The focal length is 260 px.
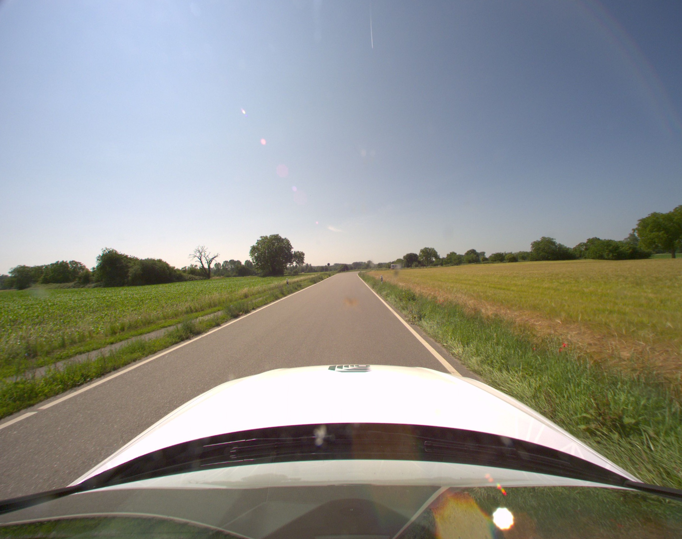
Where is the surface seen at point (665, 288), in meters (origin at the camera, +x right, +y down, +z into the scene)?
(14.13, 0.89, 11.27)

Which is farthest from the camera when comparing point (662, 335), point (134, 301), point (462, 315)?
point (134, 301)

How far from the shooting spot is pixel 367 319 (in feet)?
25.2

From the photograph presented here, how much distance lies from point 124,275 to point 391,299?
86.0 meters

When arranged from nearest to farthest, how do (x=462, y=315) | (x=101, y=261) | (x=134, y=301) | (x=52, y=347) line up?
(x=462, y=315) → (x=52, y=347) → (x=134, y=301) → (x=101, y=261)

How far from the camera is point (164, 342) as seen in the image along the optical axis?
19.2ft

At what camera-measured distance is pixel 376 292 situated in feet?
55.5

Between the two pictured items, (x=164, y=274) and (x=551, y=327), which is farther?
(x=164, y=274)

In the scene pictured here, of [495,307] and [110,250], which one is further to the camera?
[110,250]

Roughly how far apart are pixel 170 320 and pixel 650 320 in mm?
16273

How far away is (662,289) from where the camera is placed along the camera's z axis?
11.0 m

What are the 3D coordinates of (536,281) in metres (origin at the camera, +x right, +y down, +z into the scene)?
(13.59, 0.92, 18.21)

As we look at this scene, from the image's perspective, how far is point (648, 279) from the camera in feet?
47.2

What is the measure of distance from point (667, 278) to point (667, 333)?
49.6 ft

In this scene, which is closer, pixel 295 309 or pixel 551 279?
pixel 295 309

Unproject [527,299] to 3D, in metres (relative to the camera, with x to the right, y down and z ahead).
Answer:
(7.08, 1.20, 9.92)

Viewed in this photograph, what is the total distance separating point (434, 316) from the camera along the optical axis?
6789 millimetres

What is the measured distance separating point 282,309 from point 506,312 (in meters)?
7.80

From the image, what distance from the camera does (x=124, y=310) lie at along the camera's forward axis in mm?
18845

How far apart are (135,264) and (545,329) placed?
85.7 meters

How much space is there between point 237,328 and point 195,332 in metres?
1.04

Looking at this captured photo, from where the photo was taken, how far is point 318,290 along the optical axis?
19685mm

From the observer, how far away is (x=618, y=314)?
658 cm
